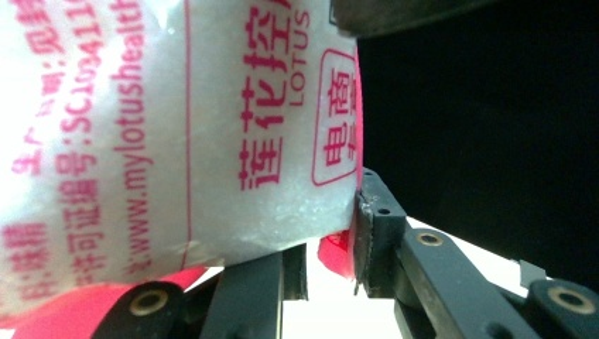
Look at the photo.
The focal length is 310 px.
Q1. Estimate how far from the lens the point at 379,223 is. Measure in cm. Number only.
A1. 7.8

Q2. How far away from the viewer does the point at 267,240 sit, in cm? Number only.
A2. 7.0

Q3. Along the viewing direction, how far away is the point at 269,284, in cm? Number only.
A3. 6.1

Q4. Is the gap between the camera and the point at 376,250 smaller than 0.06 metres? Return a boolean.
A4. False

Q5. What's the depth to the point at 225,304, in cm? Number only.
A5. 5.6

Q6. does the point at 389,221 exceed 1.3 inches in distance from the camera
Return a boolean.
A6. True

